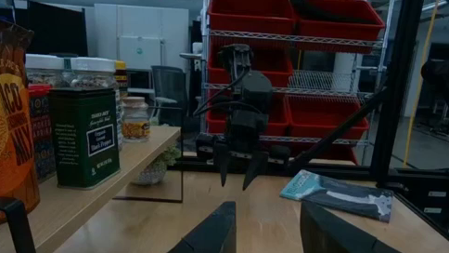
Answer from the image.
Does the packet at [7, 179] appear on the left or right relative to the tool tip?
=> The side of the gripper that the packet at [7, 179] is on is the left.
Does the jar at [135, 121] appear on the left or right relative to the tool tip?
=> The side of the gripper that the jar at [135, 121] is on is the left.
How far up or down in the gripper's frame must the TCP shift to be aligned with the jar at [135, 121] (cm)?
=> The gripper's vertical error to the jar at [135, 121], expressed in its own frame, is 2.7 cm down.
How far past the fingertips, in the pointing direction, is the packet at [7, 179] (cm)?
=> The forward distance from the fingertips along the gripper's axis to the packet at [7, 179] is 7.7 cm.
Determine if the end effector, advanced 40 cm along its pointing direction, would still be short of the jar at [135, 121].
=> no
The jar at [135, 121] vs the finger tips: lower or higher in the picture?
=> The jar at [135, 121] is higher in the picture.
